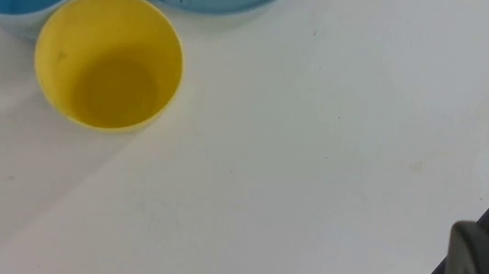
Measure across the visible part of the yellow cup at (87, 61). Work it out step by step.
Actual size ≈ 7.6 cm
Edge pixels: (35, 61), (182, 61)
Apparent size = 182 - 35 = 147 px
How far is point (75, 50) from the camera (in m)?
0.34
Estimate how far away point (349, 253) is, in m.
0.40
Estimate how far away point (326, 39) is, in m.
0.42
